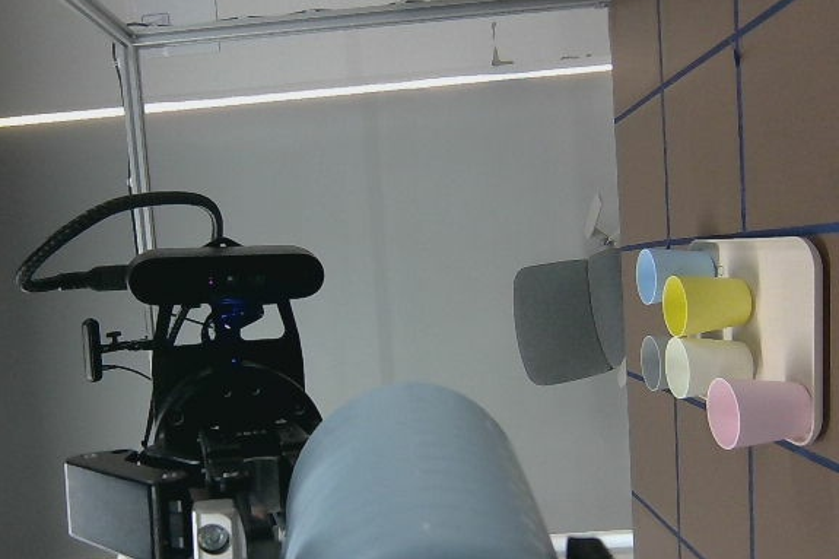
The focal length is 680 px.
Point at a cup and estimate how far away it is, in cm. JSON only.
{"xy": [749, 413], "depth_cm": 69.0}
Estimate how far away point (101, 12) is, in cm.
119.4
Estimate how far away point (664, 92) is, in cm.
102.8
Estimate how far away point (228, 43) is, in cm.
133.2
